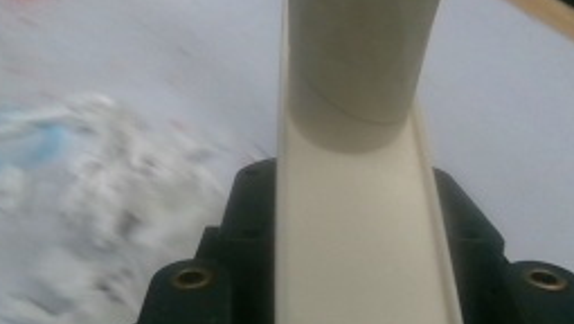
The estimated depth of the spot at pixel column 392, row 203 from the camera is 85 millimeters.
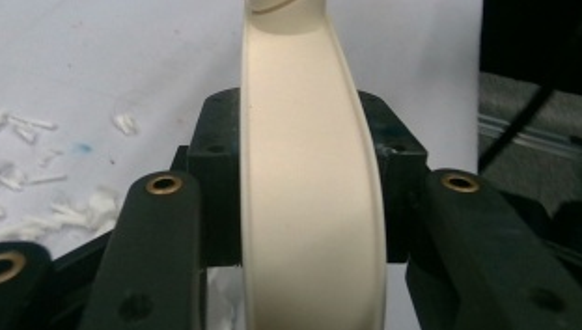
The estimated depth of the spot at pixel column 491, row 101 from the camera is 1262 millimeters.
